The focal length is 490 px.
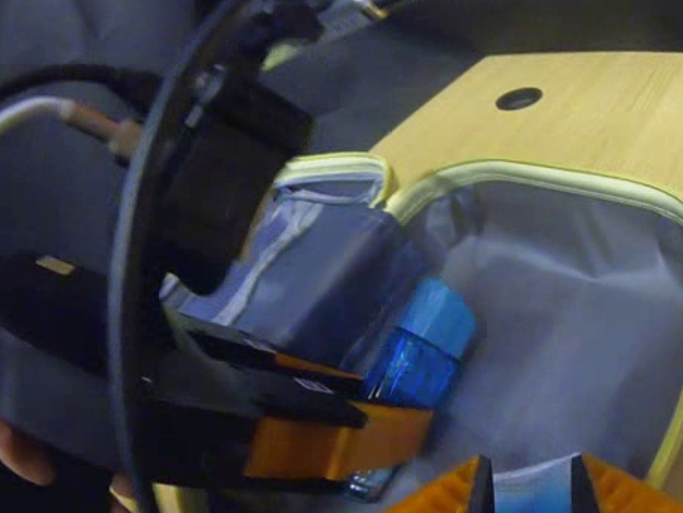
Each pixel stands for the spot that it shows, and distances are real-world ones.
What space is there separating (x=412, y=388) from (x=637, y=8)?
1.524 feet

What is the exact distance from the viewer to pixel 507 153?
0.41m

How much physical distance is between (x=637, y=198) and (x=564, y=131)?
8.35 inches

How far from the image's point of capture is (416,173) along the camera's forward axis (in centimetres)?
47.2

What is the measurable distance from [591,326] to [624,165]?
173 millimetres

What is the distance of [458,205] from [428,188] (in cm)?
2.5

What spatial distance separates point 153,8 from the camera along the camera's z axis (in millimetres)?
662

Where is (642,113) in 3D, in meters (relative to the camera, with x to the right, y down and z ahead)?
(0.256, -0.149, 0.348)

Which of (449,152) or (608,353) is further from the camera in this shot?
(449,152)

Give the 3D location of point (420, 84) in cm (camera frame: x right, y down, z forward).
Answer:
(10.5, -29.7, 68.8)

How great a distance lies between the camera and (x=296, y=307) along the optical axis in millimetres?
285

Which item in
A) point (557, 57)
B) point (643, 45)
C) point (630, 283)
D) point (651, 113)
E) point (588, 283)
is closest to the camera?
point (630, 283)

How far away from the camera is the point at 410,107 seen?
0.71 meters

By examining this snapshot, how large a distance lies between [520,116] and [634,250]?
0.27m

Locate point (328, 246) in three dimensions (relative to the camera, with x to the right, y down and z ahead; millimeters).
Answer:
(-9, -7, 313)

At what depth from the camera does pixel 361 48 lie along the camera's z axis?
68.3cm

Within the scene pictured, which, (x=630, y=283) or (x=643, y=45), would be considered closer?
(x=630, y=283)

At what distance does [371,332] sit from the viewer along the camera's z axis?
0.29 metres

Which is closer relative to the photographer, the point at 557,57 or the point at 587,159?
the point at 587,159

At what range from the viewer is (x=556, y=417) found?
0.701ft

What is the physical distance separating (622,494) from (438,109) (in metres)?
0.53

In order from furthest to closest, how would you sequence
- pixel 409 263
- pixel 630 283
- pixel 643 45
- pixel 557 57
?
pixel 557 57, pixel 643 45, pixel 409 263, pixel 630 283

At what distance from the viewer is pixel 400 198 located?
12.02 inches
